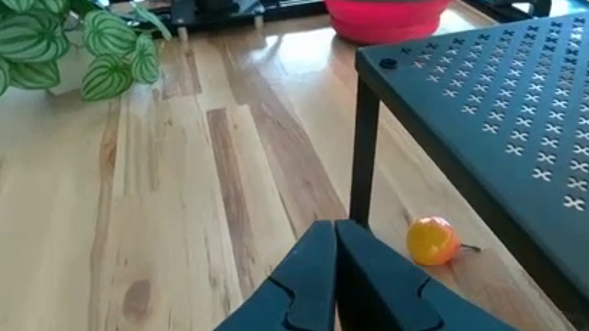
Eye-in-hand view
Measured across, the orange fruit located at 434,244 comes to 0.032 m.
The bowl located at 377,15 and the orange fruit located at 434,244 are 0.327 m apart.
